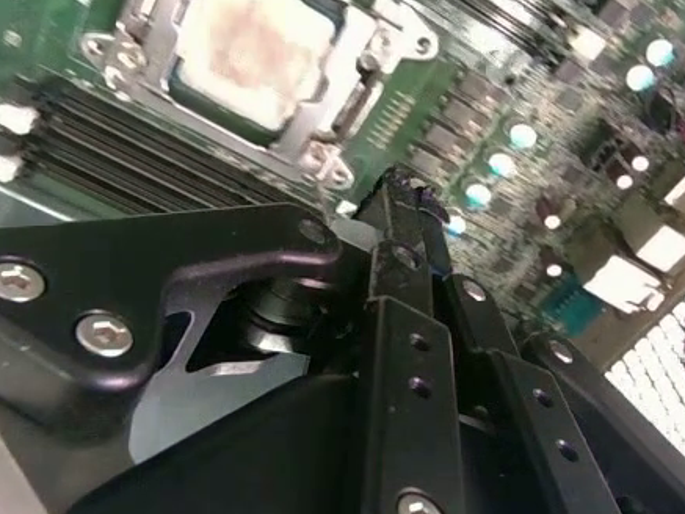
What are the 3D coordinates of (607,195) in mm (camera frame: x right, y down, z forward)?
(99, -23, 229)

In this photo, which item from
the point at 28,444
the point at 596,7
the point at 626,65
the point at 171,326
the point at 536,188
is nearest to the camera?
the point at 28,444

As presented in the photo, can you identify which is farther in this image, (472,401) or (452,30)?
(452,30)

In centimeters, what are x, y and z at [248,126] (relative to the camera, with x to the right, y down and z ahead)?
(-3.3, -4.6, 21.8)

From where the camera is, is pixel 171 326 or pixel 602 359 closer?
pixel 171 326

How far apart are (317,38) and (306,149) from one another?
0.04 meters

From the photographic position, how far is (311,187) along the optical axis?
0.23 meters

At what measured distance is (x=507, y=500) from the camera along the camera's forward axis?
79mm

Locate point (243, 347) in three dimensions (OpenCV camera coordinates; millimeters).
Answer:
(-17, 15, 107)

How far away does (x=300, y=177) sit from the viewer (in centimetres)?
22.9

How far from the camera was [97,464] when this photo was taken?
0.223 ft

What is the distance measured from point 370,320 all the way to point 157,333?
1.31 inches

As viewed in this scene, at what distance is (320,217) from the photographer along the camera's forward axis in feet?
0.38

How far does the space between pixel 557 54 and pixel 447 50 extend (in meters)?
0.04

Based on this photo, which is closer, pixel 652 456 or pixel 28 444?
pixel 28 444

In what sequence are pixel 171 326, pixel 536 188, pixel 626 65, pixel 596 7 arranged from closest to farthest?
pixel 171 326 < pixel 596 7 < pixel 626 65 < pixel 536 188

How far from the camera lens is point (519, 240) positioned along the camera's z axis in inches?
9.51

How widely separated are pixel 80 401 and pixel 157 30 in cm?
16.1

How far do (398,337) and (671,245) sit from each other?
158 mm

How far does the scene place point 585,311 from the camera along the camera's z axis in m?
0.25

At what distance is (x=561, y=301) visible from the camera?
0.25m

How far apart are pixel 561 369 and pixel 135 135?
0.17 metres

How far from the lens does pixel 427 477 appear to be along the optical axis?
6.8cm
